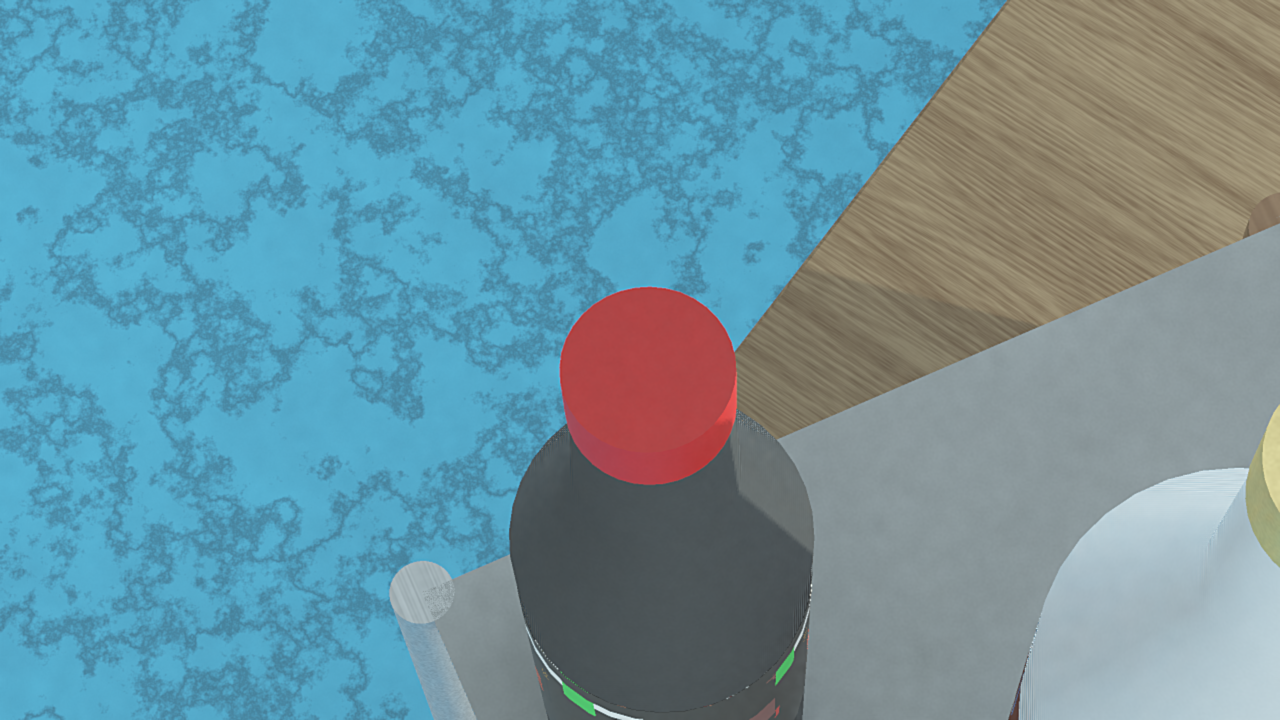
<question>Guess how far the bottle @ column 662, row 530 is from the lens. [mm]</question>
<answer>Approx. 579mm.</answer>
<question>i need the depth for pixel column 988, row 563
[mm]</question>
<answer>Approx. 772mm.</answer>
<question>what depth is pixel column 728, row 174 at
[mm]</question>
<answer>Approx. 2463mm.</answer>
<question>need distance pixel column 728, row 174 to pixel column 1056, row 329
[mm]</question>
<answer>Approx. 1677mm.</answer>
